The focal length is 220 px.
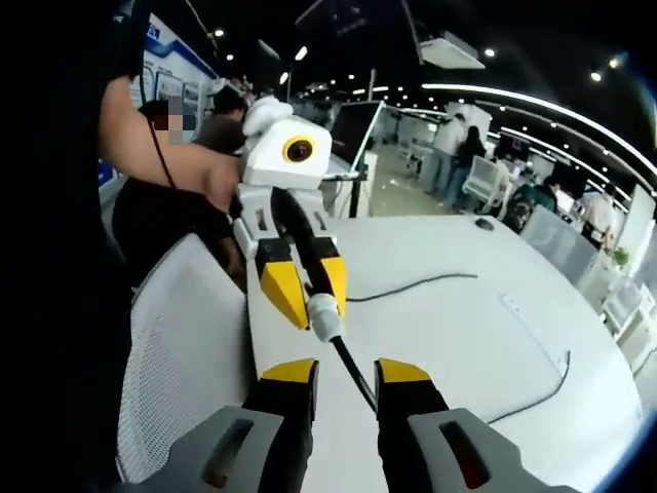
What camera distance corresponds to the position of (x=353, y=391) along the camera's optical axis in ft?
0.862

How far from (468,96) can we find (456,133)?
2.006 m

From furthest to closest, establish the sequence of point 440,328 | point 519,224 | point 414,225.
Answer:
1. point 519,224
2. point 414,225
3. point 440,328

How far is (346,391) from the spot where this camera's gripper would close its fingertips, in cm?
18.8

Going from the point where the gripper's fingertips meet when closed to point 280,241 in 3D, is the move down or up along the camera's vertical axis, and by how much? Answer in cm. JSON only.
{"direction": "up", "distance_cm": 7.1}

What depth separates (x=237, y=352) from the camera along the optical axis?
0.955 ft

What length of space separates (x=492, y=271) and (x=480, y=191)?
2.447 metres

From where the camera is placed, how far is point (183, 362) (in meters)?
0.189

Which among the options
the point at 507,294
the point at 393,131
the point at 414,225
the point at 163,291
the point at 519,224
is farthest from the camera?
the point at 393,131

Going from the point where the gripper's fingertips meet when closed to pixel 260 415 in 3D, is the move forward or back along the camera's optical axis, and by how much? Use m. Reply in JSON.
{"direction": "back", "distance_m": 0.072}

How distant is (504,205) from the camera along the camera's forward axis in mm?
2358

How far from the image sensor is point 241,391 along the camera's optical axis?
0.243 m

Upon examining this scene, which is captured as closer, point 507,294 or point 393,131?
point 507,294

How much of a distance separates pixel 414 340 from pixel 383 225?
418 millimetres

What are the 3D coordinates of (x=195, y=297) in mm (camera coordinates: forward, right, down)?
(263, -209, 62)

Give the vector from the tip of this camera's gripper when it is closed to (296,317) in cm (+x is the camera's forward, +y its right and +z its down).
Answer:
(0.7, -3.1, -2.2)

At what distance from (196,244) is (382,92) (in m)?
5.941

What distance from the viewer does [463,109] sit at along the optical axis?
11.374 feet

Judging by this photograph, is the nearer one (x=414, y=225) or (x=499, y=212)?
(x=414, y=225)

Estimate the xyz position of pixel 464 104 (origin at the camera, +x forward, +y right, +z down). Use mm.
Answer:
(3391, 2847, -3411)

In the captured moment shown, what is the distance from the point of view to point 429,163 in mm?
3334

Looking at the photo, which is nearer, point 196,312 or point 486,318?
point 196,312

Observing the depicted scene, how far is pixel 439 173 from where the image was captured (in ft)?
10.517

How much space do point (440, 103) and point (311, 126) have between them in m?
5.737

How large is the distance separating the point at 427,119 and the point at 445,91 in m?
0.909

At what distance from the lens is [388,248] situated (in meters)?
0.577

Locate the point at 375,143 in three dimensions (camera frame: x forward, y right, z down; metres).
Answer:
(4.822, 0.911, -2.773)
